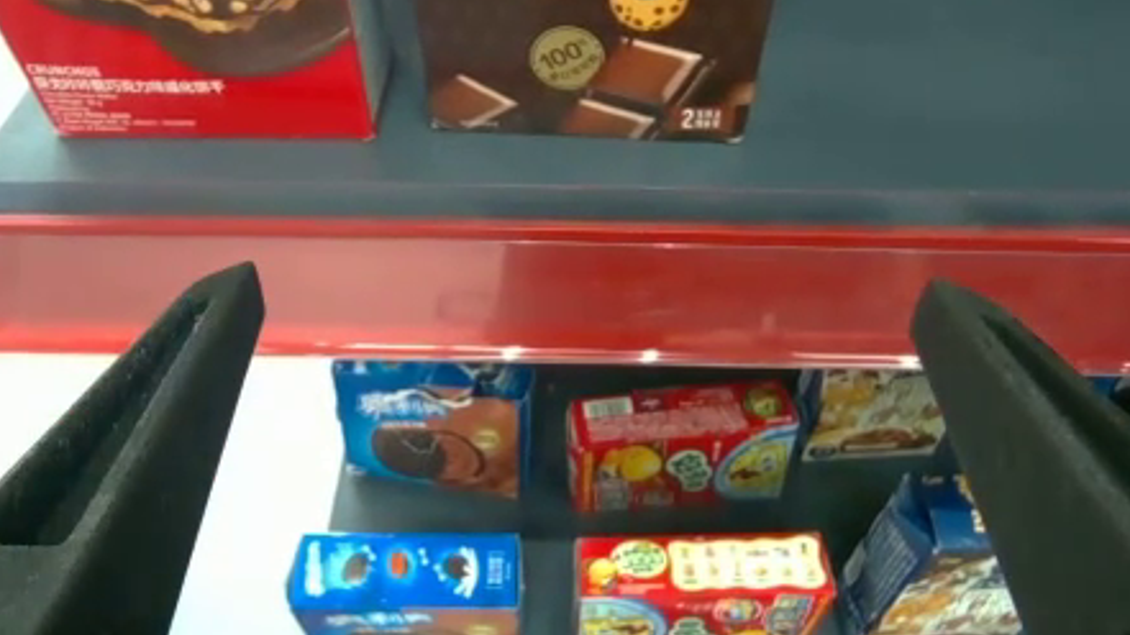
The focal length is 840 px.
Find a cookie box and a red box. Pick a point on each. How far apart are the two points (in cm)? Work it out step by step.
Cookie box: pixel (398, 595), depth ~ 47.1 cm
Red box: pixel (677, 592), depth ~ 47.1 cm
Offset in the image plane ~ 15.7 cm
Depth offset = 47.1 - 47.1 = 0.0 cm
Straight-line distance = sqrt(offset in the image plane**2 + depth offset**2) = sqrt(15.7**2 + 0.0**2) = 15.7 cm
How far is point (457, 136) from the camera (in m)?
0.24
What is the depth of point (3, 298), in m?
0.24
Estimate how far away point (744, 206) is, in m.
0.22
